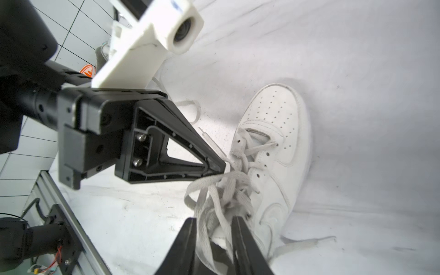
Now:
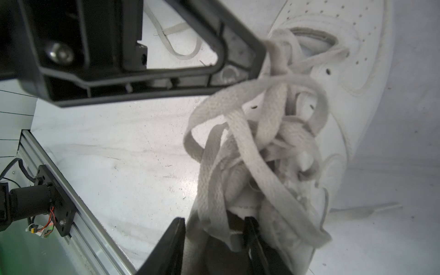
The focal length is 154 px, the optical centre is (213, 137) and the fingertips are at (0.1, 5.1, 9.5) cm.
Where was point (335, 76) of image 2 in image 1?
[272, 156]
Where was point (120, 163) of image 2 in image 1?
[130, 204]
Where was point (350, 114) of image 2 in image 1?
[284, 177]
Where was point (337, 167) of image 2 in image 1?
[277, 211]
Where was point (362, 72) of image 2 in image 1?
[289, 153]
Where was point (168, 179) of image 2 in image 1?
[170, 219]
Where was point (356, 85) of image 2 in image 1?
[287, 160]
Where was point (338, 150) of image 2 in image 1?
[278, 200]
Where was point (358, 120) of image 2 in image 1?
[288, 182]
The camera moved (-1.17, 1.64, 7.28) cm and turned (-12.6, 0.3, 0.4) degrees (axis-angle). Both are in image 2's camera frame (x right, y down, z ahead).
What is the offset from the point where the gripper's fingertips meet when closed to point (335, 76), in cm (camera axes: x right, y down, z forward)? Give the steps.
Match in image 1: (272, 156)
Lens distortion: small
With the camera's turn undone = (272, 156) rotated by (12.6, -0.3, -0.4) degrees = (271, 122)
Shift in x = 271 - 335 = -64 px
Pixels from centre = 271 - 213 = 58 px
Depth = (focal length · move right - pixels from centre · move ahead) / shift = (154 · (-1.17) - 58 · 7.28) / (-64) = (-180.18 - 422.24) / (-64) = -602.42 / (-64) = 9.4 cm
Right of the camera ≈ 7.5 cm
Down from the camera ≈ -3.5 cm
Offset = (right, down, depth) - fingertips = (7.5, -3.5, 9.4) - (0.1, 5.1, 9.5) = (7.4, -8.6, -0.1) cm
Between the fingers? no
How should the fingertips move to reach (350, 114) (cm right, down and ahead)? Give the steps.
Match in image 1: (284, 177)
Lens distortion: small
With the camera's turn undone = (284, 177) rotated by (12.6, -0.3, -0.4) degrees = (281, 142)
Shift in x = 281 - 350 = -69 px
Pixels from centre = 281 - 213 = 68 px
Depth = (focal length · move right - pixels from centre · move ahead) / shift = (154 · (-1.17) - 68 · 7.28) / (-69) = (-180.18 - 495.04) / (-69) = -675.22 / (-69) = 9.8 cm
Right of the camera = (x - centre x) · depth / focal length = (350 - 213) · 9.8 / 154 = 8.7 cm
Down from the camera = (y - centre y) · depth / focal length = (114 - 137) · 9.8 / 154 = -1.5 cm
Offset = (right, down, depth) - fingertips = (8.7, -1.5, 9.8) - (0.1, 5.1, 9.5) = (8.6, -6.6, 0.3) cm
Between the fingers? no
